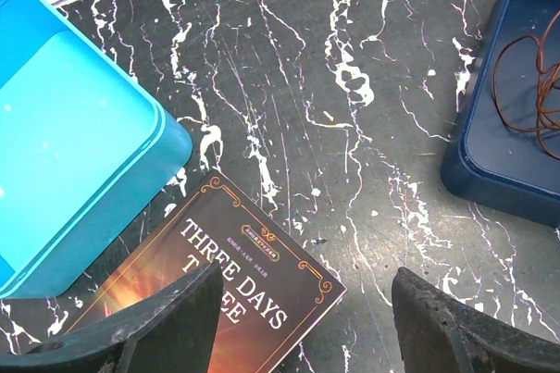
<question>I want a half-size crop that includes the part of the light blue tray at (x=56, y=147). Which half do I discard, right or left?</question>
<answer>Right</answer>
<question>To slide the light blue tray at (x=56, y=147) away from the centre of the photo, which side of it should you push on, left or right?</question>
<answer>Right</answer>
